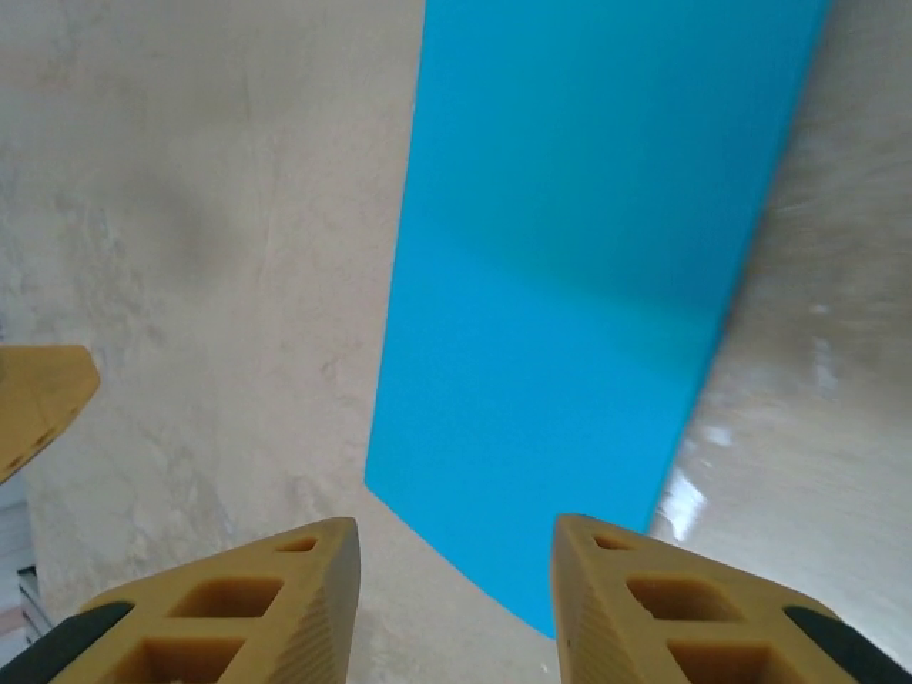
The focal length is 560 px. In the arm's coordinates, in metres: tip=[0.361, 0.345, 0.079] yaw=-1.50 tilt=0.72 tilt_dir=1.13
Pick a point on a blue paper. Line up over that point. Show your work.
Blue paper: pixel (596, 138)
Spot straight below the gripper: (608, 444)
Error right in the image ≈ -0.006 m
Error up in the image ≈ 0.076 m
Image right, in the arm's axes = (cos(yaw), sin(yaw)) = (cos(-1.50), sin(-1.50)) = (0.071, -0.997)
Image up, in the arm's axes = (-sin(yaw), cos(yaw)) = (0.997, 0.071)
Move = error right × image right + error up × image up = -0.006 × (0.071, -0.997) + 0.076 × (0.997, 0.071) = (0.075, 0.011) m
Target = tip + move = (0.361, 0.345) + (0.075, 0.011) = (0.436, 0.356) m
Length of the move = √(0.075² + 0.011²) = 0.076 m
Already lined up (within 0.02 m)? 0.076 ≥ 0.02, so no
